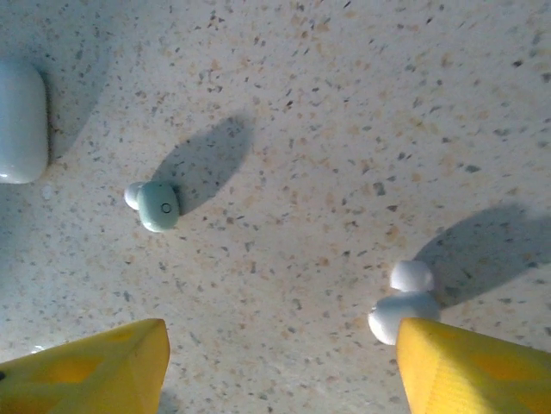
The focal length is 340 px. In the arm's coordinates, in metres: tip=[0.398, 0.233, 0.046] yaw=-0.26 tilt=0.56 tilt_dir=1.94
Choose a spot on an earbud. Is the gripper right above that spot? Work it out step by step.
Earbud: pixel (153, 198)
Going straight down, the gripper lands at: (313, 302)
Error right in the image ≈ -0.061 m
Error up in the image ≈ 0.039 m
Image right, in the arm's axes = (cos(yaw), sin(yaw)) = (cos(-0.26), sin(-0.26)) = (0.966, -0.257)
Image up, in the arm's axes = (-sin(yaw), cos(yaw)) = (0.257, 0.966)
Move = error right × image right + error up × image up = -0.061 × (0.966, -0.257) + 0.039 × (0.257, 0.966) = (-0.049, 0.053) m
New position = tip + move = (0.398, 0.233) + (-0.049, 0.053) = (0.349, 0.286) m
Length of the move = √((-0.049)² + 0.053²) = 0.072 m
Lined up (within 0.02 m)? 0.072 ≥ 0.02, so no
